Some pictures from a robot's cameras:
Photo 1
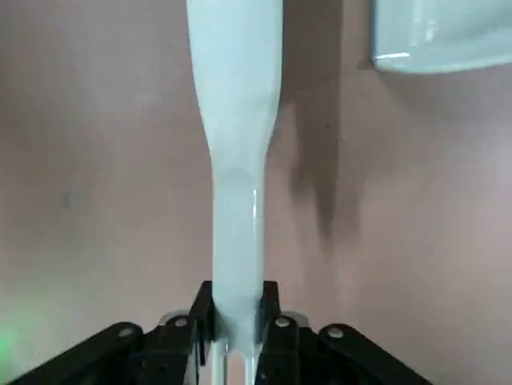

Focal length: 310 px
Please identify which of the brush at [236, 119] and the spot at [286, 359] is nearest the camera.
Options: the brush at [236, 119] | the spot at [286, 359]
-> the spot at [286, 359]
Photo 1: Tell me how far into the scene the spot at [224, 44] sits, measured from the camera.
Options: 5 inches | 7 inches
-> 5 inches
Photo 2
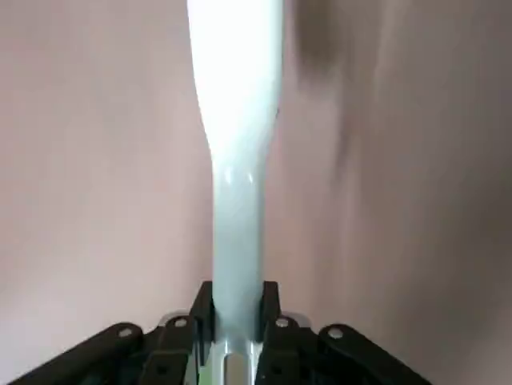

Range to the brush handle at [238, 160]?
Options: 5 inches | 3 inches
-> 5 inches
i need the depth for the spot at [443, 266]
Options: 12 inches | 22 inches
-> 12 inches
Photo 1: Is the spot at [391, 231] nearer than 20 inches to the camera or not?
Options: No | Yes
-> Yes
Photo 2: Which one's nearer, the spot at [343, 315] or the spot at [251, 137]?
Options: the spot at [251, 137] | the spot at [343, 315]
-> the spot at [251, 137]
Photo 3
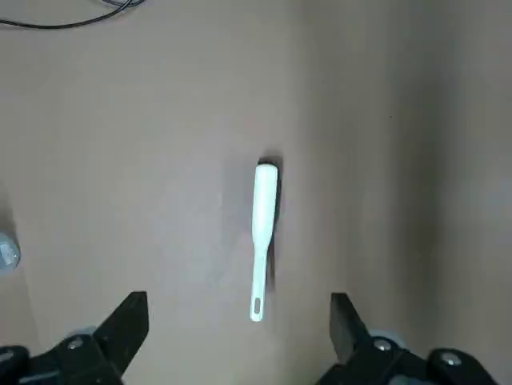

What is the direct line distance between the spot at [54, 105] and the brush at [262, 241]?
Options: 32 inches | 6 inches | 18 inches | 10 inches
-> 18 inches
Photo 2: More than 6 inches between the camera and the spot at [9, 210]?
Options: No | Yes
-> Yes
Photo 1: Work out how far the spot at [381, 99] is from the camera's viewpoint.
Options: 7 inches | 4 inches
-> 7 inches
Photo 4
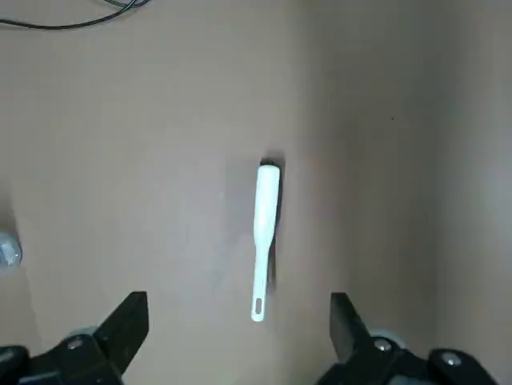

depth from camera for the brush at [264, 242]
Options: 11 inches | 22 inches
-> 22 inches
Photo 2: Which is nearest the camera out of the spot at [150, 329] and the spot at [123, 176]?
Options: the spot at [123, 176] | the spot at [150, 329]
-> the spot at [123, 176]
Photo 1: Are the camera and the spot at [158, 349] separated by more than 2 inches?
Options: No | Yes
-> Yes
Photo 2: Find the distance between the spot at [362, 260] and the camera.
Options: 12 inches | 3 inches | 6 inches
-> 12 inches
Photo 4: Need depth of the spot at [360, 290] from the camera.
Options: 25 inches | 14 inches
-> 25 inches
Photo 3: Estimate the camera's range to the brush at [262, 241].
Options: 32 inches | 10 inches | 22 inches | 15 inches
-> 22 inches
